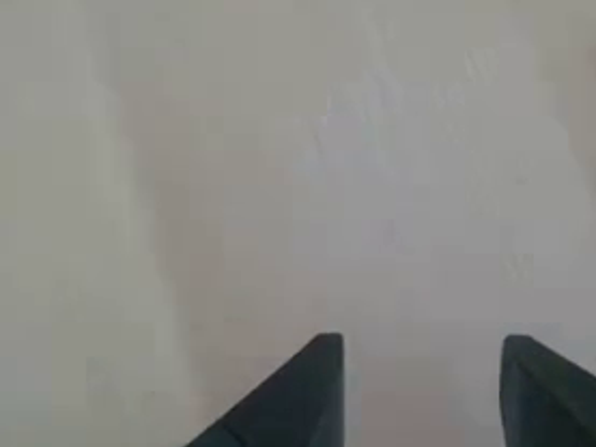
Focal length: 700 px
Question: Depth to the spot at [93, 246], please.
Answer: 14.3 centimeters

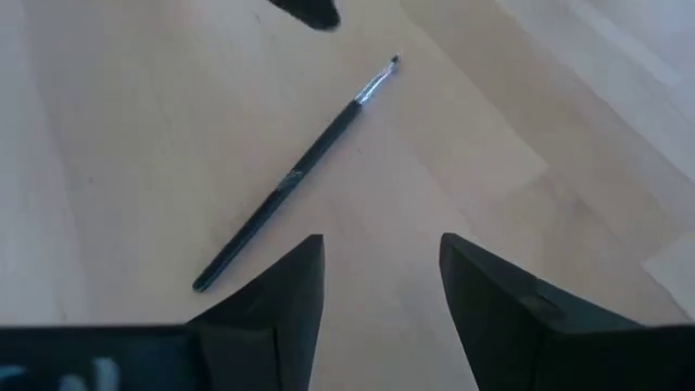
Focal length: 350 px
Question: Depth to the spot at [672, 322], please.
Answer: 11.9 centimeters

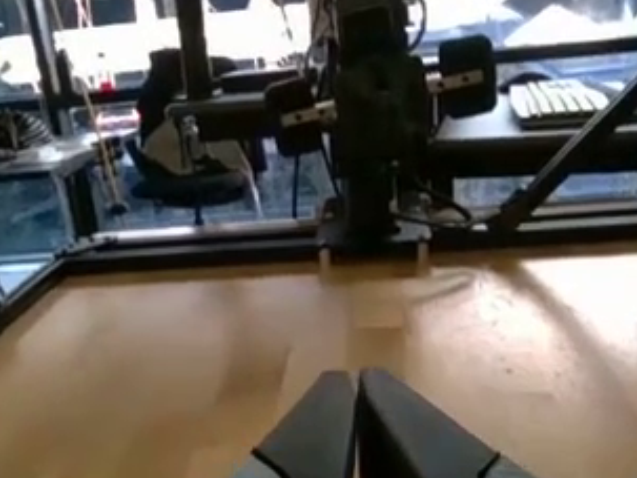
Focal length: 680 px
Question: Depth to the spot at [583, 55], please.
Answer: 295.0 centimeters

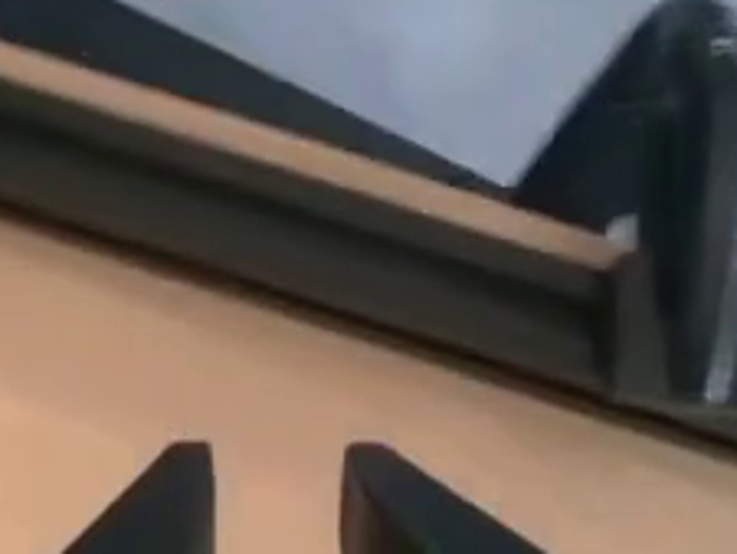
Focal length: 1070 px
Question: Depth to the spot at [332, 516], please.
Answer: 18.6 centimeters

